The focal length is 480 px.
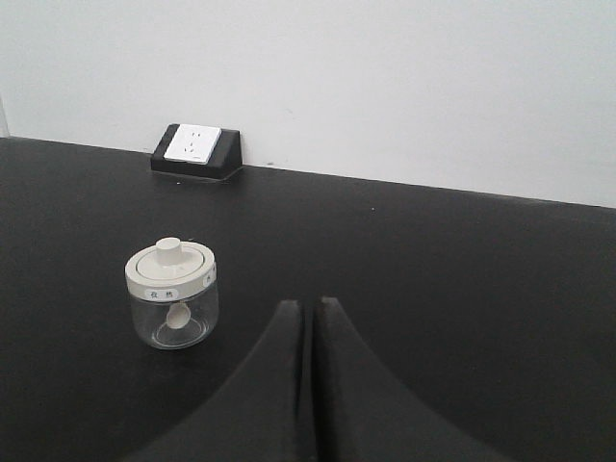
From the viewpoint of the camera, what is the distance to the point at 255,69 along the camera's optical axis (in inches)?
33.13

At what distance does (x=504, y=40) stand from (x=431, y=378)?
0.532 m

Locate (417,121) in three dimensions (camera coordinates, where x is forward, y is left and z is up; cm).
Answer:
(79.8, -18.4, 16.0)

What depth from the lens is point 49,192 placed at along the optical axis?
0.792 meters

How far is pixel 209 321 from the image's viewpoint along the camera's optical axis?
453 millimetres

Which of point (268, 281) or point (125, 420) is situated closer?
point (125, 420)

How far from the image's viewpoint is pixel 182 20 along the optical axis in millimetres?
841

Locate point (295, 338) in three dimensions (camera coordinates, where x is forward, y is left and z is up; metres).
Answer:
(0.096, 0.002, -0.025)

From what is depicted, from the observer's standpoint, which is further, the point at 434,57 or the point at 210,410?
the point at 434,57

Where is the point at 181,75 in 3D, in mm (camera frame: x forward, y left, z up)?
(888, 237, 264)

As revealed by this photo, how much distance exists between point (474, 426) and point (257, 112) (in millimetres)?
653

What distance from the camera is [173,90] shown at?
90.6 cm

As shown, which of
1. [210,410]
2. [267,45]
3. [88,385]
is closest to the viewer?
[210,410]

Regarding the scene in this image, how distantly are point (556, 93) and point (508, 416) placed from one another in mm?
528

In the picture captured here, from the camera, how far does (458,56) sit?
2.423ft

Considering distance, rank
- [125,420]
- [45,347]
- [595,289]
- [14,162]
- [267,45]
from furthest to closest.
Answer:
[14,162]
[267,45]
[595,289]
[45,347]
[125,420]

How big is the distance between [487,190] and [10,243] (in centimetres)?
73.3

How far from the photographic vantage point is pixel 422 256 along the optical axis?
2.035ft

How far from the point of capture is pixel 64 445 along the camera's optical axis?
361 millimetres

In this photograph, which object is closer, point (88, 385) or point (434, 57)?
point (88, 385)

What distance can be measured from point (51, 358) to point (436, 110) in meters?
0.643

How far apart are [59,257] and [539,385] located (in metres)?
0.564

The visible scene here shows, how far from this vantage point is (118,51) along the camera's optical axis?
2.966 ft
